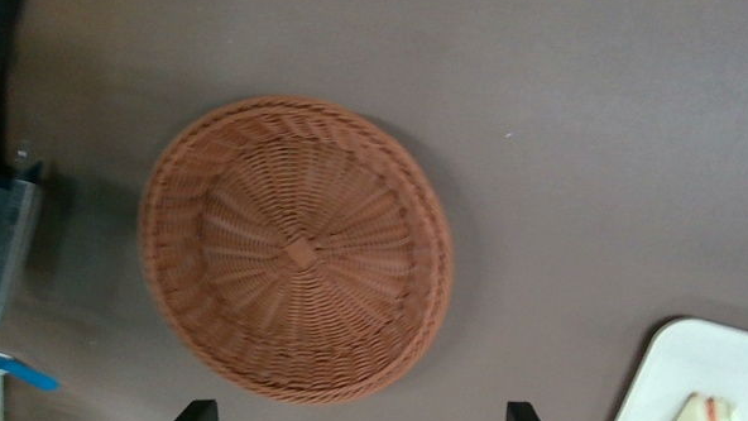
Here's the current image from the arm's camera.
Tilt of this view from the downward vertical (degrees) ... 16
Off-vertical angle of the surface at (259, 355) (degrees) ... 38
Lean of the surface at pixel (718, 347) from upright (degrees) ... 89
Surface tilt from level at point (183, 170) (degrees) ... 59
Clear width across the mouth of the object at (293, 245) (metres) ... 0.27
